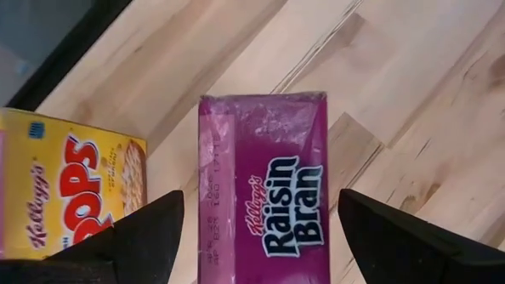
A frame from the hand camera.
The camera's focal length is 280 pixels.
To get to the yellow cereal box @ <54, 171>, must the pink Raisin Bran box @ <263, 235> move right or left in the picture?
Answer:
left
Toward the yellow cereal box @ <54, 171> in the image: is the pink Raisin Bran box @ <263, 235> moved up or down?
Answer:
up
